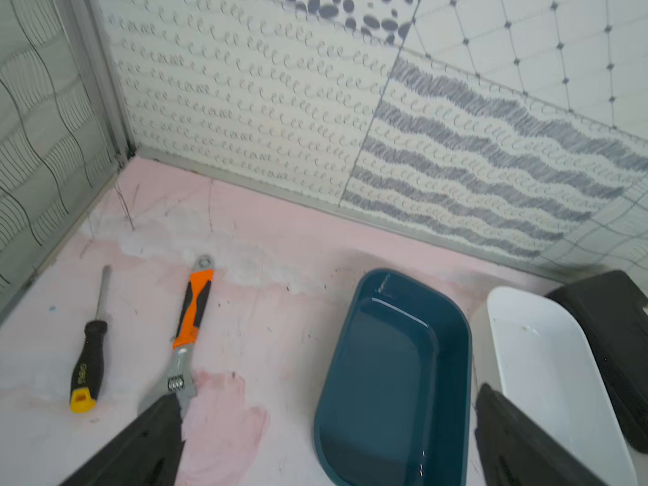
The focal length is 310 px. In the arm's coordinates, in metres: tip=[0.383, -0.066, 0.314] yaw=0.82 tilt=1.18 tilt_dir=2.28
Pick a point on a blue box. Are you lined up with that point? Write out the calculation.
Blue box: at (392, 389)
Going straight down, the gripper lands at: (255, 482)
Gap right in the image ≈ 0.161 m
Gap up in the image ≈ 0.093 m
Image right, in the arm's axes = (cos(yaw), sin(yaw)) = (cos(0.82), sin(0.82)) = (0.682, 0.731)
Image up, in the arm's axes = (-sin(yaw), cos(yaw)) = (-0.731, 0.682)
Move = gap right · image right + gap up · image up = 0.161 · (0.682, 0.731) + 0.093 · (-0.731, 0.682) = (0.042, 0.181) m
Target = tip + move = (0.383, -0.066) + (0.042, 0.181) = (0.425, 0.115) m
Distance to move = √(0.042² + 0.181²) = 0.186 m
Lined up (within 0.02 m)? 0.186 ≥ 0.02, so no
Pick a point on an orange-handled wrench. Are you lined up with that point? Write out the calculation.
Orange-handled wrench: at (192, 321)
Going straight down, the gripper lands at: (255, 482)
Gap right in the image ≈ -0.099 m
Gap up in the image ≈ 0.147 m
Image right, in the arm's axes = (cos(yaw), sin(yaw)) = (cos(0.82), sin(0.82)) = (0.682, 0.731)
Image up, in the arm's axes = (-sin(yaw), cos(yaw)) = (-0.731, 0.682)
Move = gap right · image right + gap up · image up = -0.099 · (0.682, 0.731) + 0.147 · (-0.731, 0.682) = (-0.175, 0.028) m
Target = tip + move = (0.383, -0.066) + (-0.175, 0.028) = (0.208, -0.038) m
Distance to move = √((-0.175)² + 0.028²) = 0.177 m
Lined up (within 0.02 m)? 0.177 ≥ 0.02, so no
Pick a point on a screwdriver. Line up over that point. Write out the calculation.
Screwdriver: at (88, 360)
Going straight down, the gripper lands at: (255, 482)
Gap right in the image ≈ -0.188 m
Gap up in the image ≈ 0.093 m
Image right, in the arm's axes = (cos(yaw), sin(yaw)) = (cos(0.82), sin(0.82)) = (0.682, 0.731)
Image up, in the arm's axes = (-sin(yaw), cos(yaw)) = (-0.731, 0.682)
Move = gap right · image right + gap up · image up = -0.188 · (0.682, 0.731) + 0.093 · (-0.731, 0.682) = (-0.196, -0.074) m
Target = tip + move = (0.383, -0.066) + (-0.196, -0.074) = (0.187, -0.140) m
Distance to move = √((-0.196)² + (-0.074)²) = 0.210 m
Lined up before moving (within 0.02 m)? 0.210 ≥ 0.02, so no
